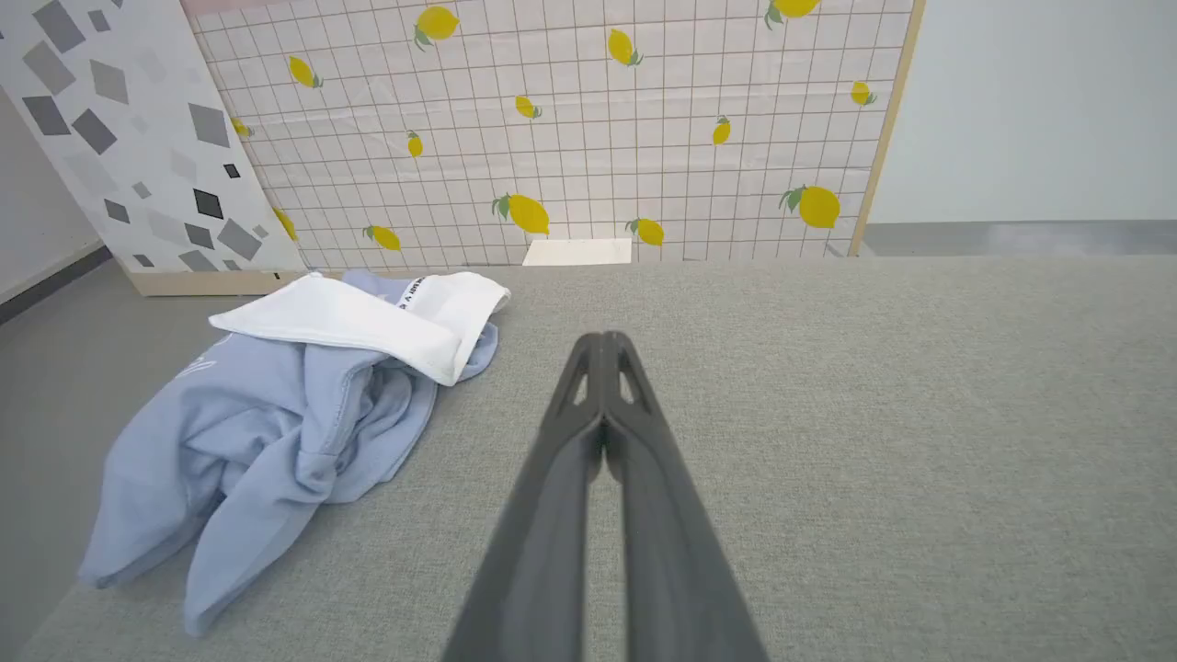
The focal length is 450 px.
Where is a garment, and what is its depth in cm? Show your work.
Position in the image: (283, 424)
Opposite edges: (202, 356), (363, 493)
Size in pixels = √((363 − 202)² + (493 − 356)²) = 211 px
Real size ≈ 11.2 cm
Distance from the camera = focal length × real size / size in pixels = 450 × 11.2 / 211 = 23.9 cm
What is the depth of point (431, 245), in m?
1.010
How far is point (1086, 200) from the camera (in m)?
0.999
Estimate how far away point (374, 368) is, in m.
0.290
